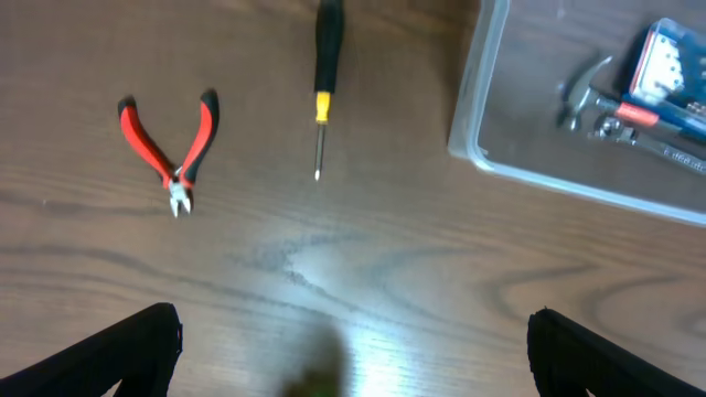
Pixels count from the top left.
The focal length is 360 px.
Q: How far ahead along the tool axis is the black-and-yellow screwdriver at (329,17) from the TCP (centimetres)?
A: 26.9 centimetres or so.
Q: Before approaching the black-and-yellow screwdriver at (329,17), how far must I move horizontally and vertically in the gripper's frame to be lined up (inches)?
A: Move 0.9 inches left and 3.1 inches up.
